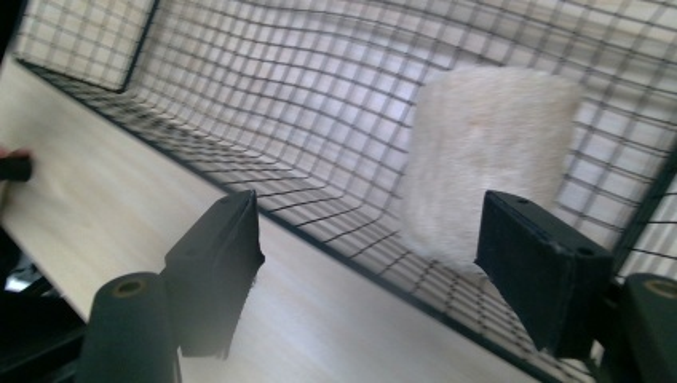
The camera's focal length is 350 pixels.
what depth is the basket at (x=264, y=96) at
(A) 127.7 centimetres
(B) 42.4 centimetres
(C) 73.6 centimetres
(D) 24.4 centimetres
D
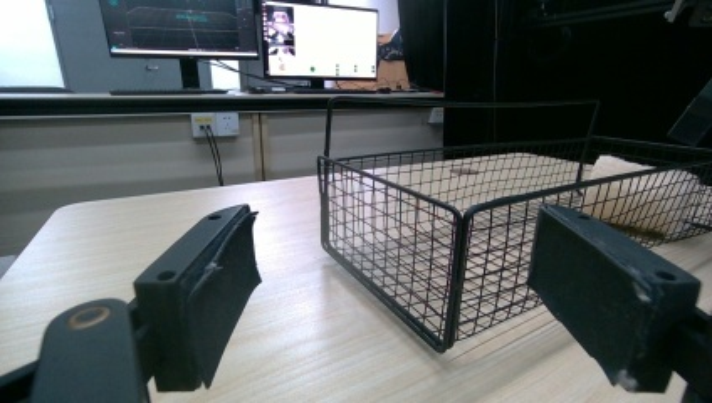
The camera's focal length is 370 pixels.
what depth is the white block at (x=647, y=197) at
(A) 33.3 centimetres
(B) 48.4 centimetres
A
